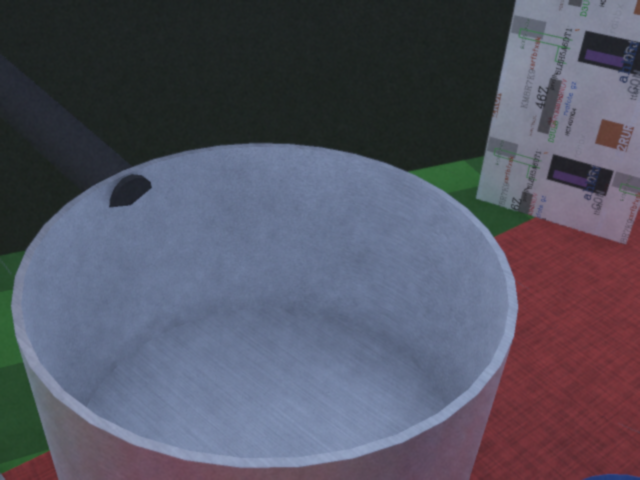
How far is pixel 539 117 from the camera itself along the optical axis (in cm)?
43.4

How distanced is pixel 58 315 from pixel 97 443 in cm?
9.2

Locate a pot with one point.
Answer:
(254, 312)

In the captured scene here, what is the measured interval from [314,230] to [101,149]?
0.332 feet

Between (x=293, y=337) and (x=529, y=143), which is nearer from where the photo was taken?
(x=293, y=337)

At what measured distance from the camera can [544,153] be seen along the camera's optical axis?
0.444 m

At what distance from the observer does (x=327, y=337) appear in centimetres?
37.0

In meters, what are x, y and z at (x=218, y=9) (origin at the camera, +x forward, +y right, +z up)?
(0.738, -0.098, 0.222)

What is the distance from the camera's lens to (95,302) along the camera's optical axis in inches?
12.57

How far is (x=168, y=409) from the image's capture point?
329 millimetres

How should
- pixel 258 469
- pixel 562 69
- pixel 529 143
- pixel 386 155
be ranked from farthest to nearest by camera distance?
pixel 386 155
pixel 529 143
pixel 562 69
pixel 258 469

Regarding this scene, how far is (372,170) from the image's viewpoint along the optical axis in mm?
327

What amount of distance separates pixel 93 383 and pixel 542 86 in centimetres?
28.1

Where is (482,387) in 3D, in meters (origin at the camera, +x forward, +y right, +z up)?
(0.225, 0.048, -0.043)

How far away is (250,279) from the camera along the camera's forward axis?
37.3cm

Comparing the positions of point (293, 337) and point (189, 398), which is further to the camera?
point (293, 337)

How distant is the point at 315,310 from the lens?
0.382m

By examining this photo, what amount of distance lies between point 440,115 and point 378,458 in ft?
2.514
